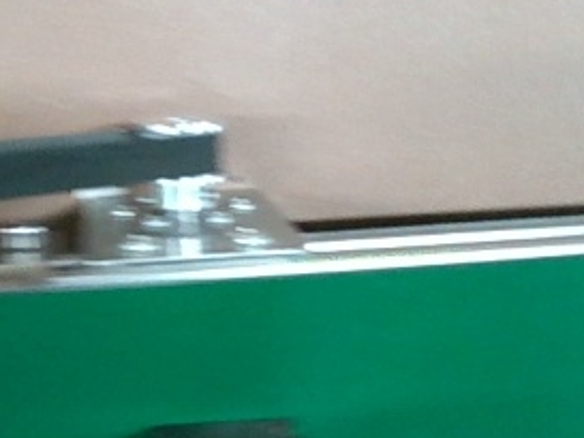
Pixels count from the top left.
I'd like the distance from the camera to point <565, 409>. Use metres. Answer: 0.202m
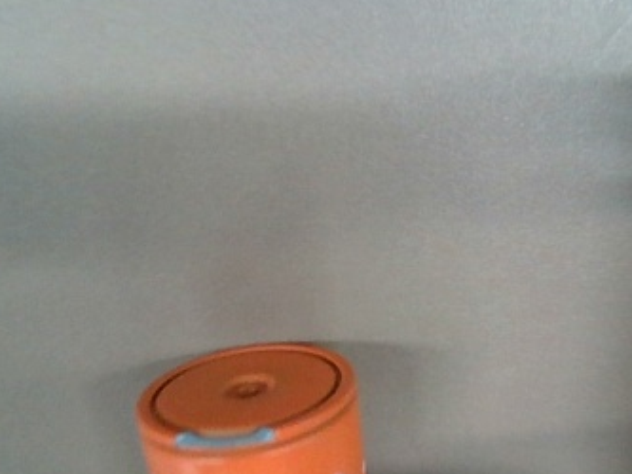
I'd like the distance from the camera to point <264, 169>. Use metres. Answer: 0.162m
